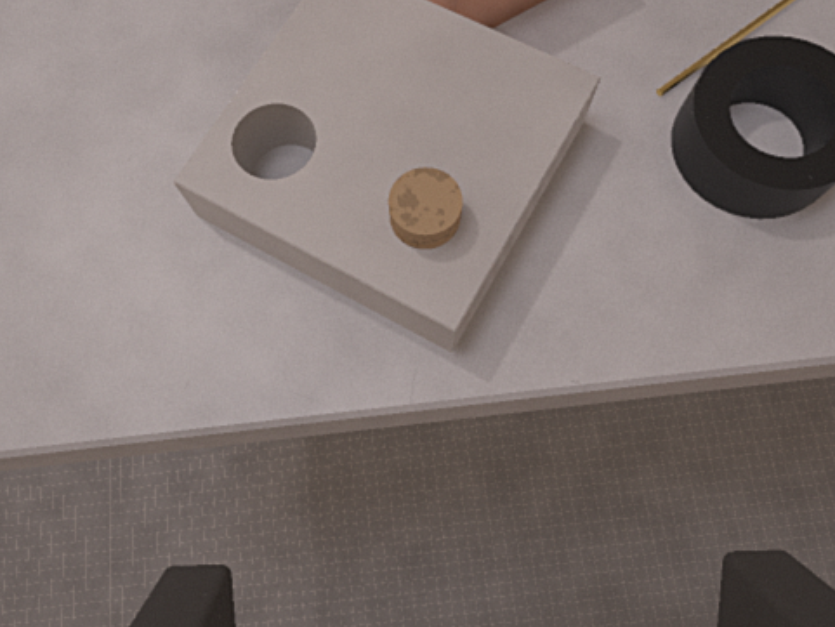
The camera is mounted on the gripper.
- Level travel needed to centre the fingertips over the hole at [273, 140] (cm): 13.7
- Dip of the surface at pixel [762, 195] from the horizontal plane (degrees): 89
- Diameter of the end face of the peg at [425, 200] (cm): 2.1
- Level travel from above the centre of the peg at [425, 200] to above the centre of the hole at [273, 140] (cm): 5.3
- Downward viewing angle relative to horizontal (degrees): 72
